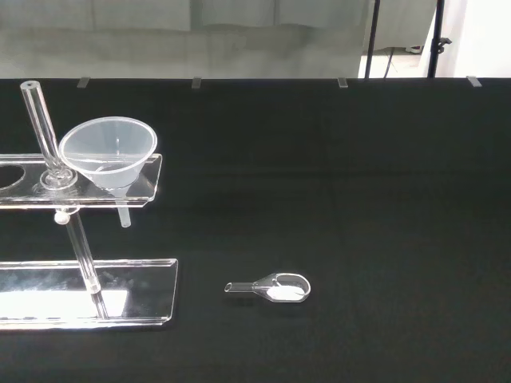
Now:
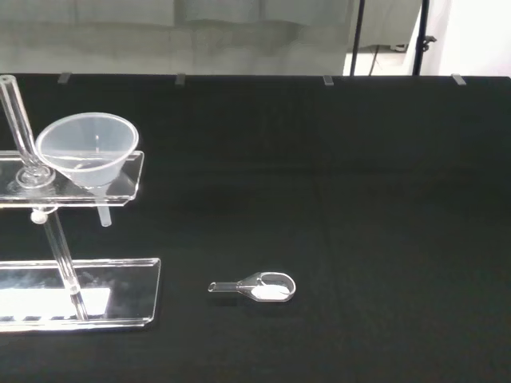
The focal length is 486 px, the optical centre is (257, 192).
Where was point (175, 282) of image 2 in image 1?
[192, 282]
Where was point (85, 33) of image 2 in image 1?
[104, 39]
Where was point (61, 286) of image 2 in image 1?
[83, 285]
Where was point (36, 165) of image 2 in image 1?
[59, 168]
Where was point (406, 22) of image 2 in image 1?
[421, 24]
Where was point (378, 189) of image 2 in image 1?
[392, 191]
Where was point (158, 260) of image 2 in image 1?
[175, 261]
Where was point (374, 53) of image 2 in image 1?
[389, 55]
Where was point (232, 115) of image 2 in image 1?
[247, 118]
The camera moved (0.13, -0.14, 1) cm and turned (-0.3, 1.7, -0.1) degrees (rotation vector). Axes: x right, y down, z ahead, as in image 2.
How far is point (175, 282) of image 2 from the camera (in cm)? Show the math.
In image 1: (192, 282)
Lens distortion: small
Without the rotation = (192, 282) rotated by (0.3, -1.7, 0.1) degrees = (177, 280)
Disparity in x = 177 - 175 = 2 px, too small to triangulate
Depth by eye ~ 61.2 cm
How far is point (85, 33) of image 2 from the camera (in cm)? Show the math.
In image 1: (104, 39)
Lens distortion: small
Without the rotation = (104, 39) rotated by (0.3, -1.7, 0.1) degrees = (88, 34)
Disparity in x = 88 - 85 = 3 px, too small to triangulate
Depth by eye ~ 114.3 cm
